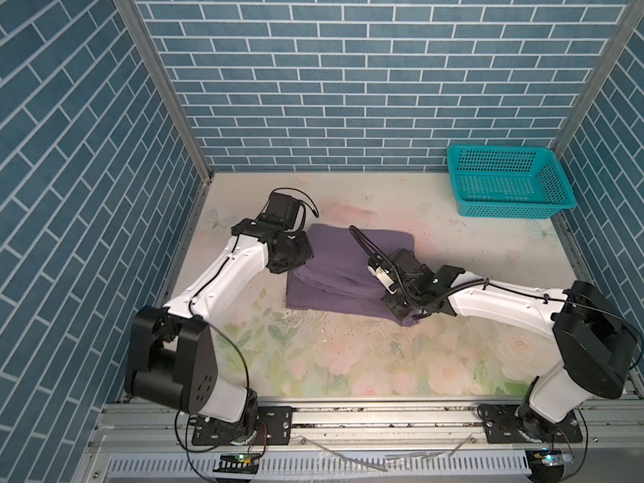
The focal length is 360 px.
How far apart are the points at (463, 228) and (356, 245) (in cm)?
47.1
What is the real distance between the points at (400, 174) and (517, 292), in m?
0.759
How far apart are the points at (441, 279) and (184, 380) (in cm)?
42.4
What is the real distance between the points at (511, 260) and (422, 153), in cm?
44.8
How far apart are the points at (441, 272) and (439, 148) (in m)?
0.614
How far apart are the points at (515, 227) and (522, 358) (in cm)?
39.7
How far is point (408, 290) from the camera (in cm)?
72.8
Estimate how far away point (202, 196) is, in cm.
123.3
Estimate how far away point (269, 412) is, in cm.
76.5
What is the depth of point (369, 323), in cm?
89.8
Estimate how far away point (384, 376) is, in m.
0.823
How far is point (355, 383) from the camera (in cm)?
81.1
